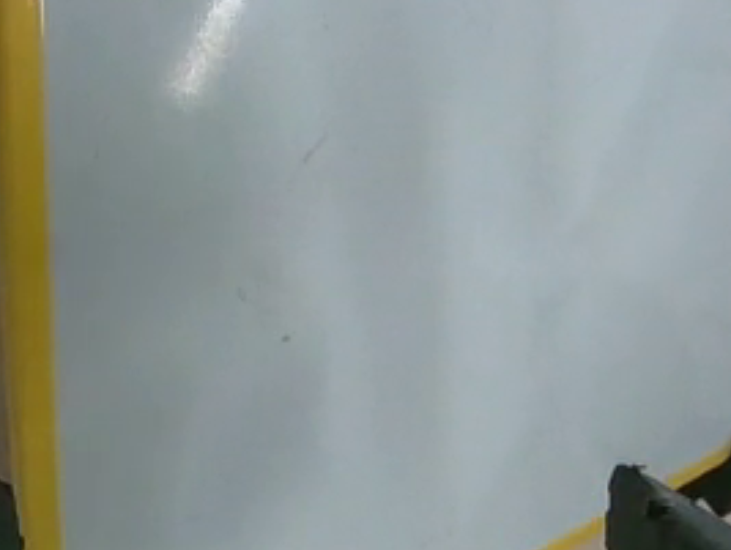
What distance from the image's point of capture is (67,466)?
16.6 centimetres

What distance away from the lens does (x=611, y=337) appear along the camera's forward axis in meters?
0.267

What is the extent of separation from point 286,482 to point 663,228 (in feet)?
0.373

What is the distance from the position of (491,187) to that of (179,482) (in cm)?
8.1

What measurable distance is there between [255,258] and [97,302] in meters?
0.029

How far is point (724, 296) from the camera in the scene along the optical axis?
11.78 inches

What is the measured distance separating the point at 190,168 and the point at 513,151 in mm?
74

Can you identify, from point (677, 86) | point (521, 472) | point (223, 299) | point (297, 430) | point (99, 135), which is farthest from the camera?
point (521, 472)

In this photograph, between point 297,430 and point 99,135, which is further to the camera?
point 297,430

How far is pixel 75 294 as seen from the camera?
153mm

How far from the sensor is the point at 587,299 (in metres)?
0.251

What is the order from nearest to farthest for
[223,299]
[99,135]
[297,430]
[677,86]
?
[99,135], [223,299], [297,430], [677,86]

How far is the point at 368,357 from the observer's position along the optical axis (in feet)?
0.674

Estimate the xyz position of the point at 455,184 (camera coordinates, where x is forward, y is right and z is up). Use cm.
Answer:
(20.0, 1.6, 1.6)

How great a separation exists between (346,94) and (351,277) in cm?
3.5

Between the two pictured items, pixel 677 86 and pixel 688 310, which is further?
pixel 688 310

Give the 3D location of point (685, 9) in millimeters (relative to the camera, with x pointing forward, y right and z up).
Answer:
(226, 65, 53)

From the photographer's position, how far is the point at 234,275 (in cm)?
17.2

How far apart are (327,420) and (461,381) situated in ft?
0.125

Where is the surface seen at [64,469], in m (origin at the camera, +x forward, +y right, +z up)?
(0.166, -0.048, -0.031)

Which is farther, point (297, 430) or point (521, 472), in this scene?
point (521, 472)

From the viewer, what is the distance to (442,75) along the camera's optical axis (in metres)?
0.185

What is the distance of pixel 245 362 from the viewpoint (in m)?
0.183
